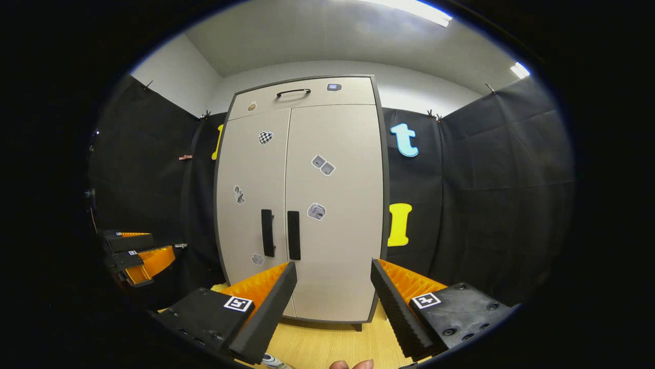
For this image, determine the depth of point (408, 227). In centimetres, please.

About 99.4 cm.

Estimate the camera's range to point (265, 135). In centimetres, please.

About 44.1 cm.

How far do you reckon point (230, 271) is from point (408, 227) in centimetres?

About 105.2 cm.

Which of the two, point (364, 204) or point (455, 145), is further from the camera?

Point (455, 145).

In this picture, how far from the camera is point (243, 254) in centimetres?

About 39.9 cm.

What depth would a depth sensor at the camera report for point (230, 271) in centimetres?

About 39.9 cm.

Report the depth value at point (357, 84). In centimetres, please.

About 45.6 cm.

